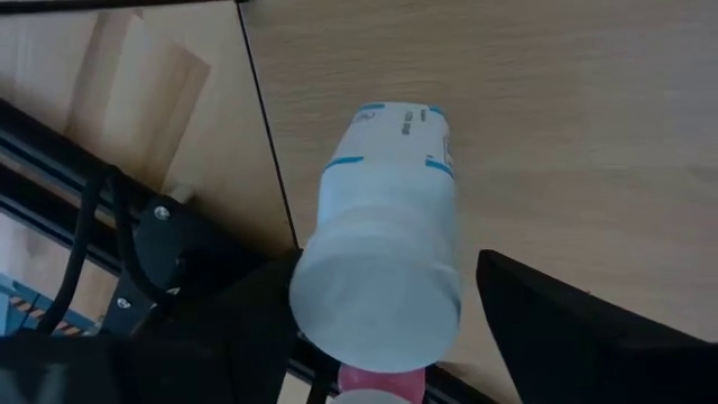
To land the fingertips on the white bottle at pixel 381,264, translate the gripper 6 mm to the left, 17 mm up and 27 mm back.
